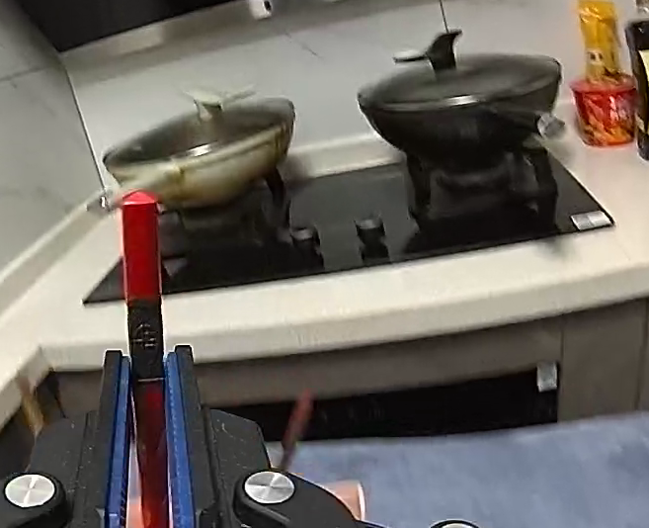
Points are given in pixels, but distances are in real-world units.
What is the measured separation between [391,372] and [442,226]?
0.226 metres

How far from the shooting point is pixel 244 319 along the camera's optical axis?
735mm

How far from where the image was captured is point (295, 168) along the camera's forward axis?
1.221m

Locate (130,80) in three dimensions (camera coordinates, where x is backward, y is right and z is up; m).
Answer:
(-1.187, -0.393, 0.383)

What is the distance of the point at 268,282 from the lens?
813mm

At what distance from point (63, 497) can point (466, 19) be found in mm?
1188

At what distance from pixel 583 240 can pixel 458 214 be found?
20.3cm

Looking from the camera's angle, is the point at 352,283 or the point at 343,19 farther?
the point at 343,19

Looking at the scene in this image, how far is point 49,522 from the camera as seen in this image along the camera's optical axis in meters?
0.070

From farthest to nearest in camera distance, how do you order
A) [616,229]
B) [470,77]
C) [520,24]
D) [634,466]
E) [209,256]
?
1. [520,24]
2. [209,256]
3. [470,77]
4. [616,229]
5. [634,466]

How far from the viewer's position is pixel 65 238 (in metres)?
1.085

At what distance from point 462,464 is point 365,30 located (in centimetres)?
85.9

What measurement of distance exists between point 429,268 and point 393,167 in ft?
1.401

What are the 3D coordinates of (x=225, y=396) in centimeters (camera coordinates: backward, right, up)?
(-77.5, -12.3, -17.1)

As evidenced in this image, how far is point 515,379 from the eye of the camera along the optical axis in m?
0.744

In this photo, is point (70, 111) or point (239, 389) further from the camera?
point (70, 111)

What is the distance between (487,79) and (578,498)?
550 millimetres

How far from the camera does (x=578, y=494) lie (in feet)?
1.526

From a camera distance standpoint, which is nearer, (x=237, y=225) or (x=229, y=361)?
(x=229, y=361)

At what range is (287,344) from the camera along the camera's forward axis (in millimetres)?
723

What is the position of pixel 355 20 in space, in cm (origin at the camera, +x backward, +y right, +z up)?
(-111.8, 7.7, 46.0)

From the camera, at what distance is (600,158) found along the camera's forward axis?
974mm

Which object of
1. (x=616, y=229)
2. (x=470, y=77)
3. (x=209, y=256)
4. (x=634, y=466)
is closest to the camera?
(x=634, y=466)
